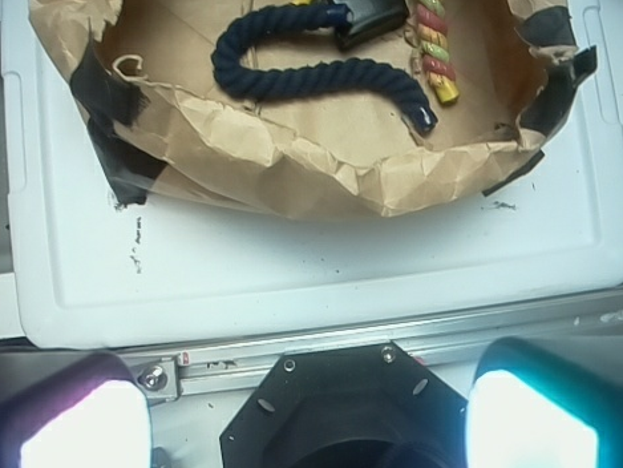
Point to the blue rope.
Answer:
(304, 69)

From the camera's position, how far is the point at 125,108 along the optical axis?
0.166 metres

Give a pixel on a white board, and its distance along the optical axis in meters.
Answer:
[331, 258], 0.279 meters

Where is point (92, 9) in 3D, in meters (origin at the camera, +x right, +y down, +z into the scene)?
(-0.096, -0.098, 0.181)

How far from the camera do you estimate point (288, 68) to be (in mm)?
271

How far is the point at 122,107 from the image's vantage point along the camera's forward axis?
165 mm

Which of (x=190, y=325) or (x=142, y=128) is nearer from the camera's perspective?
(x=142, y=128)

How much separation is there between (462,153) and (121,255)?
215mm

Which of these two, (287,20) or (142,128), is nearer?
(142,128)

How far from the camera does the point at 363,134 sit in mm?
284

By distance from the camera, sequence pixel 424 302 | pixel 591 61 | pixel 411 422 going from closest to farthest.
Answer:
pixel 591 61 < pixel 411 422 < pixel 424 302

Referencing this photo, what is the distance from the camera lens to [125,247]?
27.9 centimetres

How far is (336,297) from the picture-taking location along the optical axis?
27.9 centimetres

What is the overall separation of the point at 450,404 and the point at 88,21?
275 mm

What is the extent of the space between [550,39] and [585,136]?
0.131 m

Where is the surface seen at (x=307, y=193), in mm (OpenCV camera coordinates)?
(-2, -16, 177)

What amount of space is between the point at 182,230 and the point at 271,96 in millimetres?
103

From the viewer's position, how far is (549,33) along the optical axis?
18.2 centimetres

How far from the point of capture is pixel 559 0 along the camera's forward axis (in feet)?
0.603
